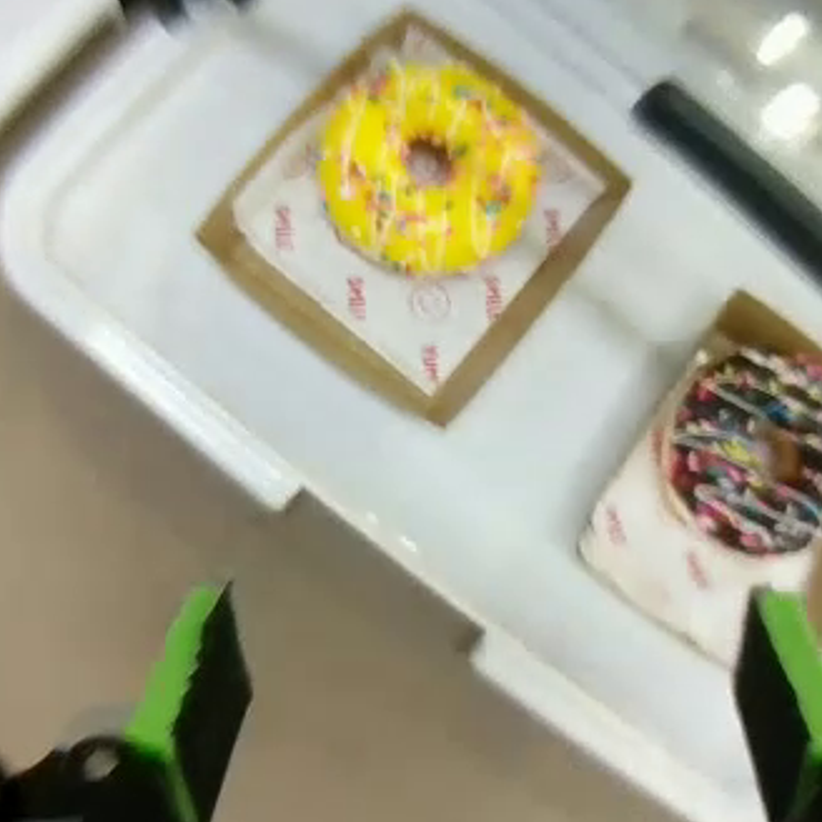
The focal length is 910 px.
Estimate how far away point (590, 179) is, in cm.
40.0
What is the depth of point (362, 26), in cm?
40.0
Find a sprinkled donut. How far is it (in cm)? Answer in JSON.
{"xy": [427, 166], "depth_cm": 38.2}
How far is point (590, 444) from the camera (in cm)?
39.9
